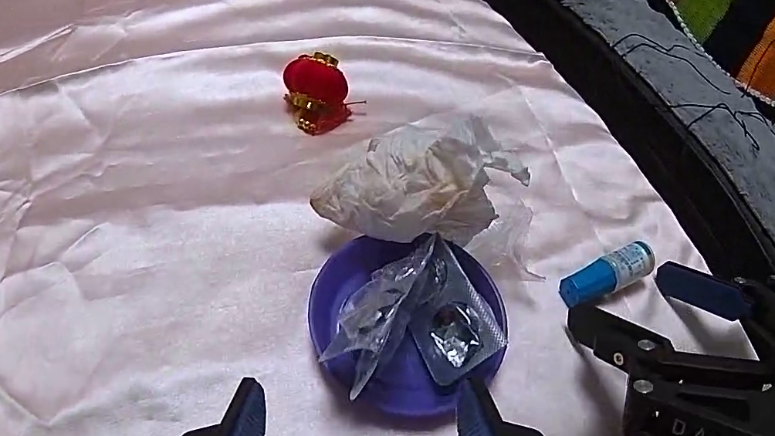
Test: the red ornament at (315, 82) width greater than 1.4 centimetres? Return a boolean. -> True
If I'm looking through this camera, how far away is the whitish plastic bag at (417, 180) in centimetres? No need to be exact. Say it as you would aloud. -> Seventeen centimetres
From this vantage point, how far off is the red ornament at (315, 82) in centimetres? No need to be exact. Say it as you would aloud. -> Twenty-four centimetres
